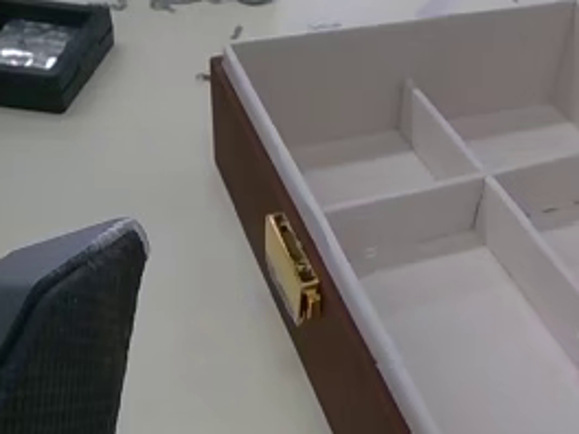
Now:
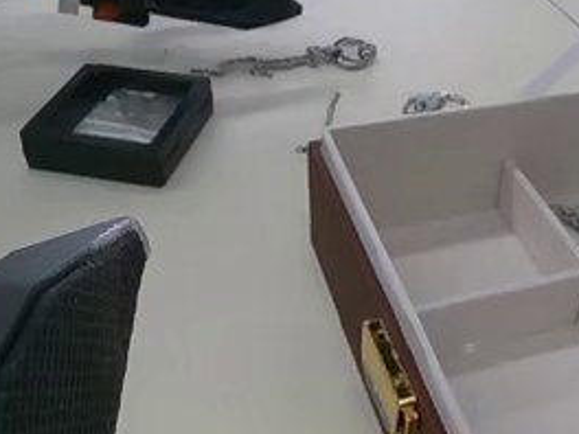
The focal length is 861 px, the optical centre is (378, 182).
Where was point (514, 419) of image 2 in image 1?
[414, 314]
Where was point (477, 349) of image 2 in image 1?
[377, 254]
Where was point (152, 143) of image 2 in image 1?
[51, 72]
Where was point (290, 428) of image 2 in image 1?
[197, 330]
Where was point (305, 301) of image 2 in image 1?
[210, 215]
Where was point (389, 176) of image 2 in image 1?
[291, 93]
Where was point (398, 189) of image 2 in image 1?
[300, 107]
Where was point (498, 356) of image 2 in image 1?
[399, 258]
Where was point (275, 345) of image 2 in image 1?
[180, 255]
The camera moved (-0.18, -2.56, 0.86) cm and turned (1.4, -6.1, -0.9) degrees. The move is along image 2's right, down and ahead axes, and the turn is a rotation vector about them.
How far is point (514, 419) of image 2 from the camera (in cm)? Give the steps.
In image 1: (414, 314)
Lens distortion: small
Corrected for the turn = (414, 314) rotated by (-1.4, 6.1, 0.9) degrees = (505, 338)
Disparity in y = 338 − 419 = -81 px
Pixels from centre = 338 − 182 = 156 px
Depth = (focal length × move down − pixels from centre × move ahead) ÷ disparity = (861 × (-2.56) − 156 × 0.86) ÷ (-81) = (-2204.16 − 134.16) ÷ (-81) = -2338.32 ÷ (-81) = 28.9 cm
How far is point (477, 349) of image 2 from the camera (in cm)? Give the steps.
In image 1: (377, 254)
Lens distortion: small
Corrected for the turn = (377, 254) rotated by (-1.4, 6.1, 0.9) degrees = (468, 276)
Disparity in y = 276 − 349 = -73 px
Pixels from centre = 276 − 182 = 94 px
Depth = (focal length × move down − pixels from centre × move ahead) ÷ disparity = (861 × (-2.56) − 94 × 0.86) ÷ (-73) = (-2204.16 − 80.84) ÷ (-73) = -2285 ÷ (-73) = 31.3 cm
